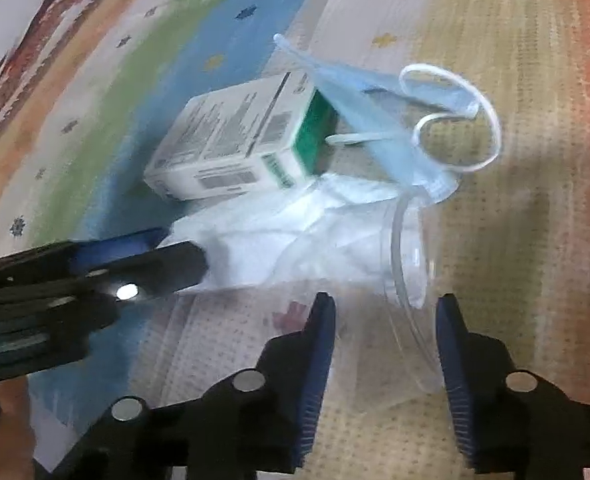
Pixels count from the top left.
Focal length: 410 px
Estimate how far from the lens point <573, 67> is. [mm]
161 mm

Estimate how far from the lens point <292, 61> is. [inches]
9.9 in

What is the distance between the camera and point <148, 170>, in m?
0.225 m

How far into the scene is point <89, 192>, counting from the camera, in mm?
298 mm

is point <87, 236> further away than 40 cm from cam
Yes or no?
no

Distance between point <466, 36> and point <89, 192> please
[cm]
29.1 cm

